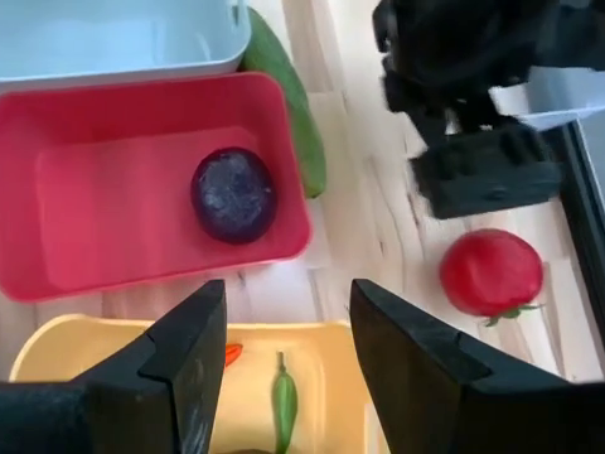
* **the green chili seen at x=282, y=396 depth:** 0.285 meters.
